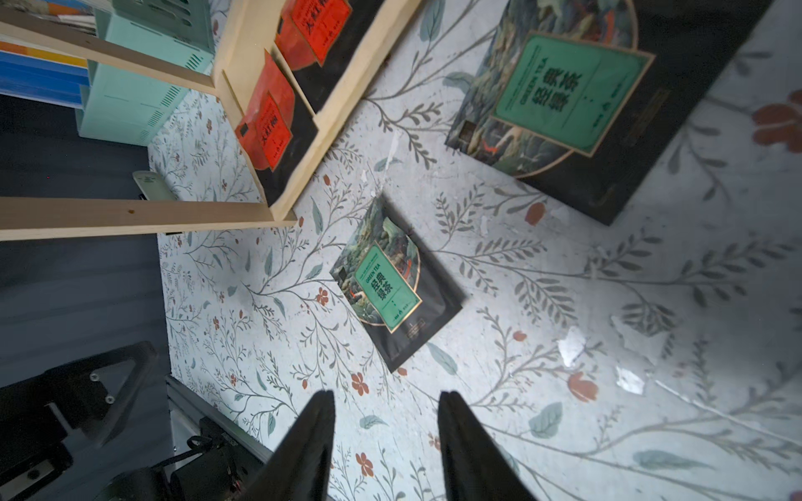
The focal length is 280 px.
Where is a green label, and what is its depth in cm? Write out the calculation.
Location: (391, 294)
Edges: (362, 261), (406, 316)
Apparent size = sqrt((406 - 362)^2 + (316 - 261)^2) = 70 px
Actual size ≈ 4.9 cm
Depth = focal length * actual size / apparent size = 280 * 4.9 / 70 = 19.6 cm
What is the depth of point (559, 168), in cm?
12.9
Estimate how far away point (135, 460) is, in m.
0.54
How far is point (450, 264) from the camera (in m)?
0.17
